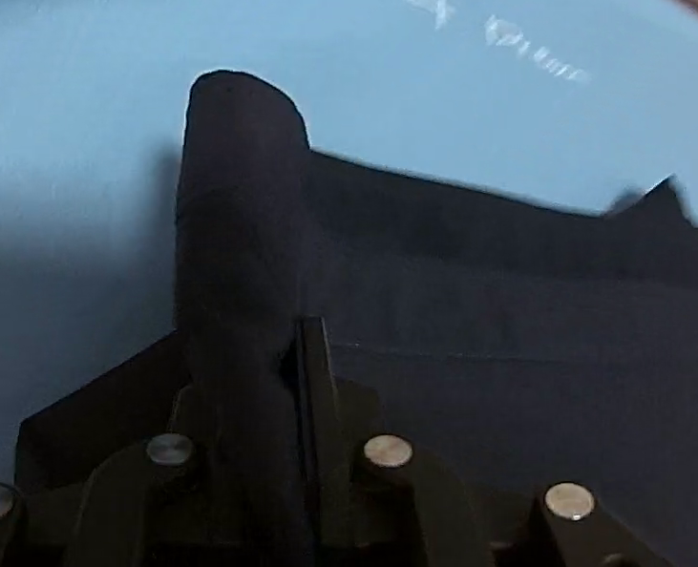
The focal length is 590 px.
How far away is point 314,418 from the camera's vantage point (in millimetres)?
91

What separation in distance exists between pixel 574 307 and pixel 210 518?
0.476 feet

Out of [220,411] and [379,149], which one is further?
[379,149]

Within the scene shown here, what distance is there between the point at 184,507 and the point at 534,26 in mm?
252

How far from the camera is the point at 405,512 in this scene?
0.255ft

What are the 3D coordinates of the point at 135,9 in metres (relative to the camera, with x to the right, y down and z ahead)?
(-0.065, -0.083, 0.157)

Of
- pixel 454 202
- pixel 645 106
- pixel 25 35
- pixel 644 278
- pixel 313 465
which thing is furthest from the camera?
pixel 645 106

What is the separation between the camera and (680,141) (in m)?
0.273

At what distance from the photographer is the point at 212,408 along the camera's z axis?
0.095 meters

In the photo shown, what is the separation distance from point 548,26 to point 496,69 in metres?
0.060

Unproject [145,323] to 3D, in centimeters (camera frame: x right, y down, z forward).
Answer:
(-4.7, 1.0, 13.1)

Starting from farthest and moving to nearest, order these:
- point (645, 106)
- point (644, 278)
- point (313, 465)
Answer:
point (645, 106), point (644, 278), point (313, 465)

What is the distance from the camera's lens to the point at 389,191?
165 millimetres

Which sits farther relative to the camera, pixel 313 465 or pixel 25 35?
pixel 25 35

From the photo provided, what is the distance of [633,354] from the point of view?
19.2 centimetres

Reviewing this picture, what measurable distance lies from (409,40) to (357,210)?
0.280 ft

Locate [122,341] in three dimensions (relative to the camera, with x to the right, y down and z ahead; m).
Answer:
(-0.051, 0.014, 0.127)

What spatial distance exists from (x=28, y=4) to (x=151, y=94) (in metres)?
0.051

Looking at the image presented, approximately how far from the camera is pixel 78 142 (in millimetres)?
135

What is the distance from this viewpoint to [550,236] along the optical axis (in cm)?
18.8

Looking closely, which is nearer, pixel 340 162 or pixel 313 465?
pixel 313 465

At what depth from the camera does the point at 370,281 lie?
155 millimetres

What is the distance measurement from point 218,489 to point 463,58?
188 millimetres
